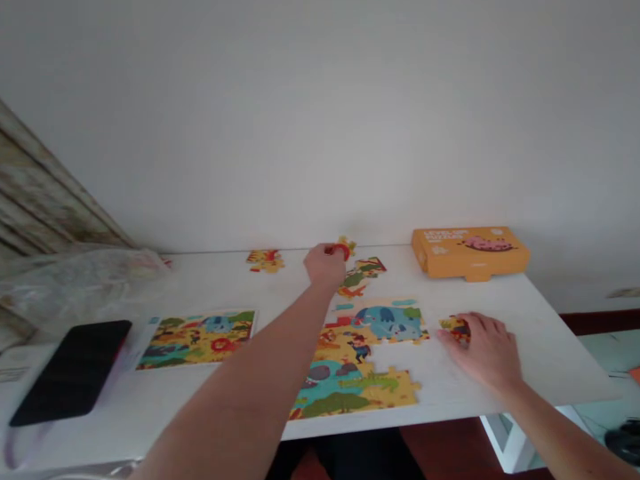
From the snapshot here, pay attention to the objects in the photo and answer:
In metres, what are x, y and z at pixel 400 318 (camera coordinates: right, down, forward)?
(0.145, 0.188, 0.464)

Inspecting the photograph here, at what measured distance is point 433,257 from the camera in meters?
0.528

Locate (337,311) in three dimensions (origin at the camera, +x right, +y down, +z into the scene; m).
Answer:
(0.033, 0.175, 0.497)

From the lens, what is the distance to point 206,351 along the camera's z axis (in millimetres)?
456

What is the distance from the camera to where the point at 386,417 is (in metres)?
0.329

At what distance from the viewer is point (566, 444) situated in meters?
0.224

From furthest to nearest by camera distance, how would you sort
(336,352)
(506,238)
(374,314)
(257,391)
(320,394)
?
(506,238) → (374,314) → (336,352) → (320,394) → (257,391)

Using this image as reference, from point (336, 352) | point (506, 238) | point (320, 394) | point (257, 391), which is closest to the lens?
point (257, 391)

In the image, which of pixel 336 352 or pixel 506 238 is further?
pixel 506 238

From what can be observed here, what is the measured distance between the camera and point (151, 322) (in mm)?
534

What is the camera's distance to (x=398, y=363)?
0.393 m

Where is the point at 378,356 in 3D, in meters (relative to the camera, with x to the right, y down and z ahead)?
(0.093, 0.248, 0.409)

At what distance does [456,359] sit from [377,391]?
0.441ft

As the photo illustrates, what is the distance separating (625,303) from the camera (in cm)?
90.5

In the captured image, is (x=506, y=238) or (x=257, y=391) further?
(x=506, y=238)

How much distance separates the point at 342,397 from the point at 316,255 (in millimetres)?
294

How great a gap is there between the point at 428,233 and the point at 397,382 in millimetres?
398

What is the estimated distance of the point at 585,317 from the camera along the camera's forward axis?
0.951m

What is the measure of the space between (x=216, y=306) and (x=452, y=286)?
455 millimetres

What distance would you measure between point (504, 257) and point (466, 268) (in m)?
0.091

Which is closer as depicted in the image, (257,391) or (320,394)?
(257,391)

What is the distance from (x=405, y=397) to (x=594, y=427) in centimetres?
53.1

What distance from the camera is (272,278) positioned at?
590 mm
